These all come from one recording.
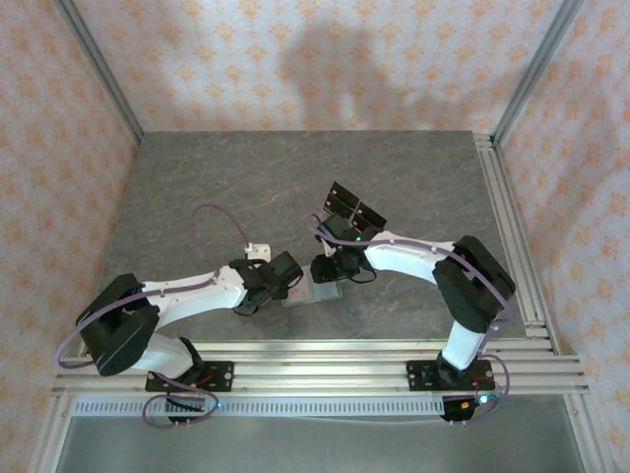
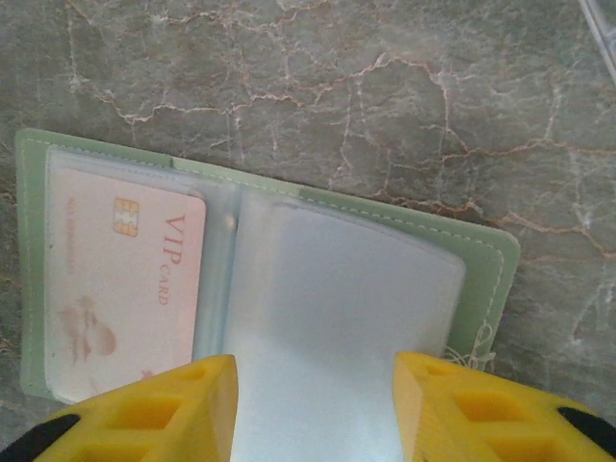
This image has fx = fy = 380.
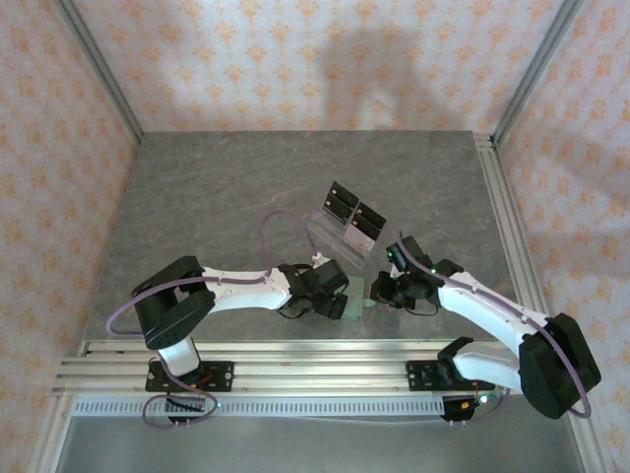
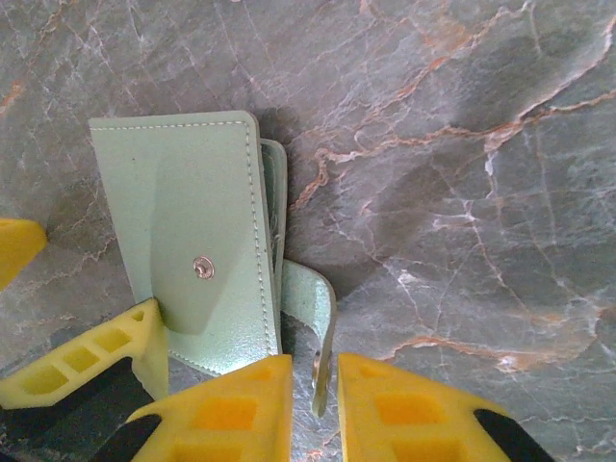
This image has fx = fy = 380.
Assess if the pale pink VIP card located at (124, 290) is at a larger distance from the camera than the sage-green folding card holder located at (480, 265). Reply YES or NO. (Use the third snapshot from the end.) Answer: YES.
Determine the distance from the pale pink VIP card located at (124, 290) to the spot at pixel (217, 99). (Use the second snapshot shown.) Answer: 7.3 cm.
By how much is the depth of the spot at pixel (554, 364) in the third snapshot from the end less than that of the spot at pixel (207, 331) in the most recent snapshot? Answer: 5.3 cm.
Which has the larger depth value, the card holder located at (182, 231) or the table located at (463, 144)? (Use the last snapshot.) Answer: The card holder.
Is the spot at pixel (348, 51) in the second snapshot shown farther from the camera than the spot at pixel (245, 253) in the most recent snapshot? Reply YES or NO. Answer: NO.
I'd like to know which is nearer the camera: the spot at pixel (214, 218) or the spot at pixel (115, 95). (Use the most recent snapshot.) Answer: The spot at pixel (214, 218).
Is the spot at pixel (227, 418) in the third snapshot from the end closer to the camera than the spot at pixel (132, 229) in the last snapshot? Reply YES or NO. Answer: YES.
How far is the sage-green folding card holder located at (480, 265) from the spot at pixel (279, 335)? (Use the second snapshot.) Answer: 6.0 cm.
